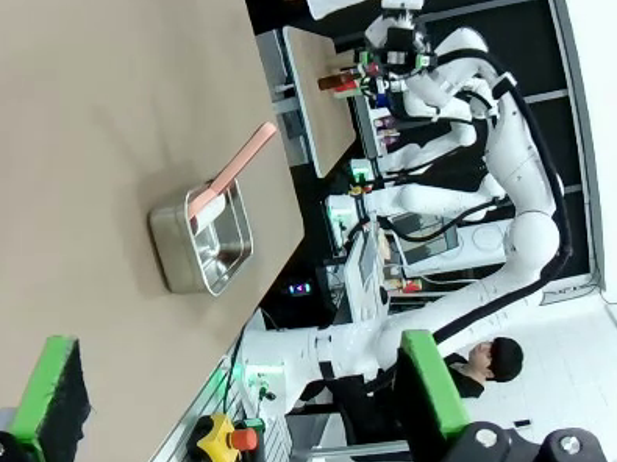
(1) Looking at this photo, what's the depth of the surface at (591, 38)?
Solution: 392.0 centimetres
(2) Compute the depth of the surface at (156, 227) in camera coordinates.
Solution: 61.8 centimetres
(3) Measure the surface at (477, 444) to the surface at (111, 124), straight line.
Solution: 55.6 centimetres
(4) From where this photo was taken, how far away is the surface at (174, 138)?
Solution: 72.1 centimetres
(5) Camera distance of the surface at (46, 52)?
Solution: 48.0 centimetres
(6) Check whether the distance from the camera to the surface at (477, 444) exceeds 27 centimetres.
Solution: No
